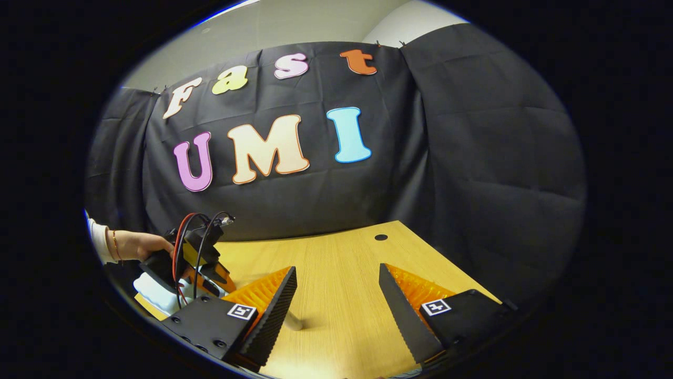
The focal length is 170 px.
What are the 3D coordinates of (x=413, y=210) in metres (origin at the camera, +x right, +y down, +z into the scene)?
(0.392, 0.090, 0.808)

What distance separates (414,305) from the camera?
0.08 m

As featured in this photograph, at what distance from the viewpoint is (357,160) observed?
2.390ft

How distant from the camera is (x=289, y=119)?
0.67m

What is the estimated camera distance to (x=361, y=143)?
72.0cm

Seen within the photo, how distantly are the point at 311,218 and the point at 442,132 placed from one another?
30.75 inches

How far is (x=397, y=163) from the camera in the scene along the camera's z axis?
0.76 meters

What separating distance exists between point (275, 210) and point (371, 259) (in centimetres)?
46.8

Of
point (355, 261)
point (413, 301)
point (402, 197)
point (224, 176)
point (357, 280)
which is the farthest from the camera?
point (402, 197)

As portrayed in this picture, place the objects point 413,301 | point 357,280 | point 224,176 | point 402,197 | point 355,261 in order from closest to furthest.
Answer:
point 413,301 → point 357,280 → point 355,261 → point 224,176 → point 402,197

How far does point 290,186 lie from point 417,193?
614mm

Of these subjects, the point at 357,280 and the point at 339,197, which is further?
the point at 339,197

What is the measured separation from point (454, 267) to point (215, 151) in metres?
1.06

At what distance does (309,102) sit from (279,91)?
0.600 ft

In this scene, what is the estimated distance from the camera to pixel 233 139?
2.099 ft

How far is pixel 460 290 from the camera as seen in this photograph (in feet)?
0.87

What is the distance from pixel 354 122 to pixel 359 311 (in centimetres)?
78.8

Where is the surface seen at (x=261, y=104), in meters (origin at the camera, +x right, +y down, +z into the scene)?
(-0.367, -0.493, 0.646)

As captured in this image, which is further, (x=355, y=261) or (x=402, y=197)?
(x=402, y=197)

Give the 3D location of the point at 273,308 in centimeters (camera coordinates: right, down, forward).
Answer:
(-4.1, 8.2, 7.9)

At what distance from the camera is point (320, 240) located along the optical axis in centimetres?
71.3

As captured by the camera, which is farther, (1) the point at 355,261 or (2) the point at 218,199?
(2) the point at 218,199

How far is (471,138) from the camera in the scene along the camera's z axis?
0.50 m
